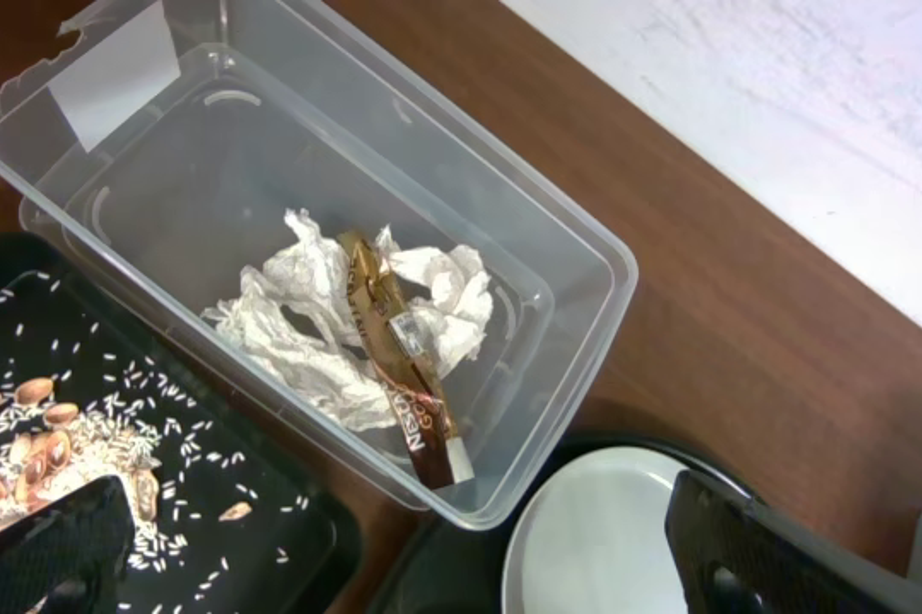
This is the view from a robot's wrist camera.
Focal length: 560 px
Query: Looking at this photo, what's the depth of the black tray at column 11, row 282, in centimeters?
Result: 32.8 centimeters or so.
Query: Left or right of the gripper: the black tray at column 11, row 282?
Result: Left for the black tray at column 11, row 282.
